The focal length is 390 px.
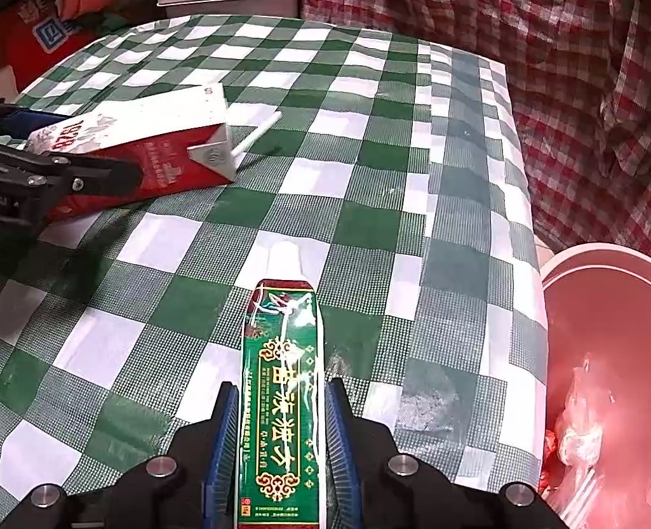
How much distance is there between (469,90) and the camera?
0.916ft

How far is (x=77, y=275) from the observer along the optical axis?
0.510 ft

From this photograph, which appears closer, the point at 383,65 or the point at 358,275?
the point at 358,275

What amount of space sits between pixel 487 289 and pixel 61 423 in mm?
176

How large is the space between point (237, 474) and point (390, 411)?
0.05 m

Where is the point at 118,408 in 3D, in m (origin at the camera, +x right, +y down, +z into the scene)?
(-0.073, 0.050, 0.118)

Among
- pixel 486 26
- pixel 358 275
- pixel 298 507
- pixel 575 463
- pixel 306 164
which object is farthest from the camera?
pixel 486 26

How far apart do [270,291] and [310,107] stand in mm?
158

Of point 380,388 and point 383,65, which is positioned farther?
point 383,65

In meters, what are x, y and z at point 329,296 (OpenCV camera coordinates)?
(0.002, 0.012, 0.151)

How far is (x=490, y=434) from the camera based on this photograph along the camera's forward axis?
11.5 cm

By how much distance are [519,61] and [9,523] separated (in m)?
0.68

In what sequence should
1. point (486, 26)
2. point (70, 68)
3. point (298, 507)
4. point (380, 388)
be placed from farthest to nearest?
point (486, 26) → point (70, 68) → point (380, 388) → point (298, 507)

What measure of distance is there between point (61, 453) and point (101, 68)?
37.2cm

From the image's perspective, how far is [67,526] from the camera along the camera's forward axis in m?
0.05

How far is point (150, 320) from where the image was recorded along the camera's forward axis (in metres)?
0.14

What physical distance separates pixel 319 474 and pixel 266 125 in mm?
188

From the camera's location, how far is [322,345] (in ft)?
0.42

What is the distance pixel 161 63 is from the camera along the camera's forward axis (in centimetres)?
31.0

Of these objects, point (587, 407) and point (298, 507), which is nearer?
point (298, 507)

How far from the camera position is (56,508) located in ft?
0.17

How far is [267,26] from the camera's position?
360 mm

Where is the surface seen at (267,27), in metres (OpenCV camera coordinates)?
(-0.053, -0.254, 0.357)
